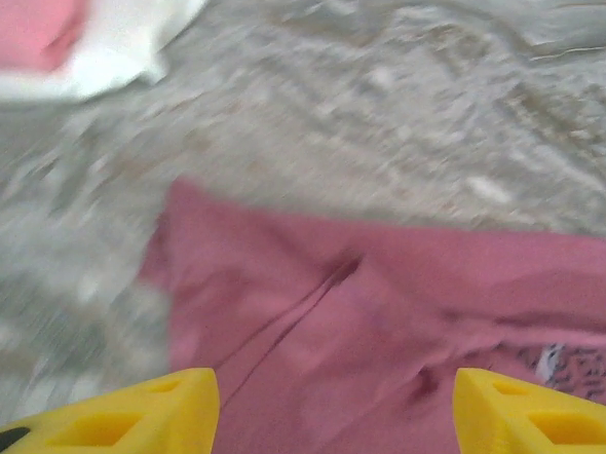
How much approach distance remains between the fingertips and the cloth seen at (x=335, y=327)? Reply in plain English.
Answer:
Along the tool axis, the cloth seen at (x=335, y=327) sits beyond the tool tip by 11.7cm.
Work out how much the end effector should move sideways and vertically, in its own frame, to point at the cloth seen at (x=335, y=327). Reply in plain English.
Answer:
To line the gripper up with the cloth seen at (x=335, y=327) in its own frame, it should move 0.1cm right and 7.2cm down.
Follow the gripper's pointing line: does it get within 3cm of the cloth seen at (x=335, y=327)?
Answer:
nope
